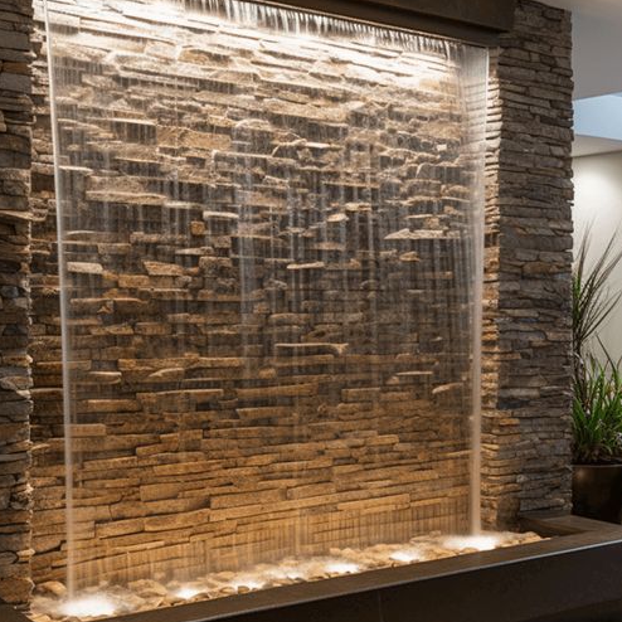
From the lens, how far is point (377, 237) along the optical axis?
4.34 metres

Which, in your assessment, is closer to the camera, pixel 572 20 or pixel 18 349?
pixel 18 349

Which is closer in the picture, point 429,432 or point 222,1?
point 222,1

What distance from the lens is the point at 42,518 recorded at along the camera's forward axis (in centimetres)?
350

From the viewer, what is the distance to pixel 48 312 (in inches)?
139

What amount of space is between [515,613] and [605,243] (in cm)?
525

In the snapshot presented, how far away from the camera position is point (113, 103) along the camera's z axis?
362cm

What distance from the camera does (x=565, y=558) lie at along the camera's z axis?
12.7 feet

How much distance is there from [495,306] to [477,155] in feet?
2.27

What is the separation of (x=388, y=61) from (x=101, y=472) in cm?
214

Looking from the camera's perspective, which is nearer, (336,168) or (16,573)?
(16,573)

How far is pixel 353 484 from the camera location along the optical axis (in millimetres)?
4341

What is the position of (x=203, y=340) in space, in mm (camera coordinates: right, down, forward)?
(-419, 115, 3893)

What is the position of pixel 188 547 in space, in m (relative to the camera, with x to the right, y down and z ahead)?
(-0.48, 0.92, 3.87)

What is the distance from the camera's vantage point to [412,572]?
3527 mm

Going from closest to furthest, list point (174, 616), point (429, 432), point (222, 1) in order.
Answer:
point (174, 616) → point (222, 1) → point (429, 432)

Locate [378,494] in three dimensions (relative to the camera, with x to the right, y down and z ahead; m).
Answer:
(0.30, 0.81, 4.41)

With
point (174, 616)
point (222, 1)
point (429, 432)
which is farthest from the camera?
point (429, 432)

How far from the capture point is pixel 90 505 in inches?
141

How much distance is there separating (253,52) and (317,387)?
54.7 inches

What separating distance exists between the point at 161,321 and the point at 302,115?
3.50 ft

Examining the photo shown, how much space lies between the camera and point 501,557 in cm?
376

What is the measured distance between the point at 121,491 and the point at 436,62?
7.62 feet
